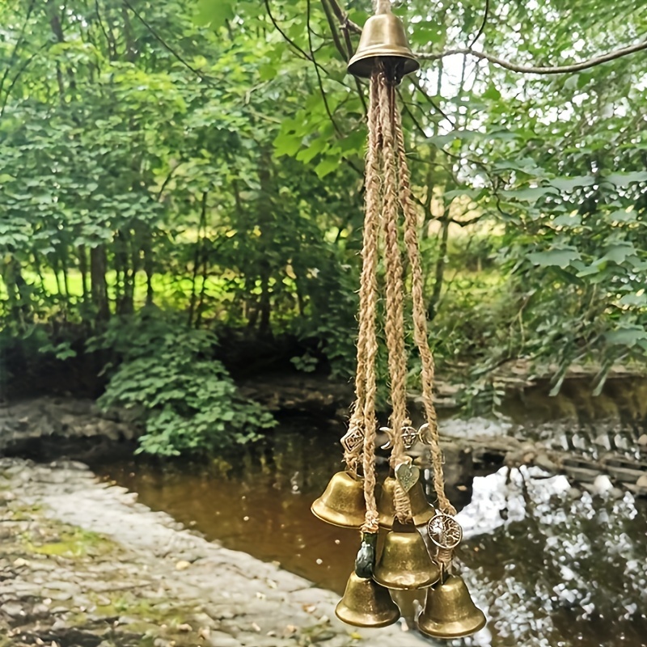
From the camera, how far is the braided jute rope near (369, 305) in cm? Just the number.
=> 53.3
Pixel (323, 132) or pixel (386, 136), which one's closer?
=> pixel (386, 136)
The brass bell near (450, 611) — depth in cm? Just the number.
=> 53.1
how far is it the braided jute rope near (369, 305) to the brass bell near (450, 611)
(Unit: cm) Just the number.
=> 18.9
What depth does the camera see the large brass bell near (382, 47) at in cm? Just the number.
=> 51.9
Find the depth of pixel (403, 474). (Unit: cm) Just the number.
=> 52.3
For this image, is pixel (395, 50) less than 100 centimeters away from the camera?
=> yes
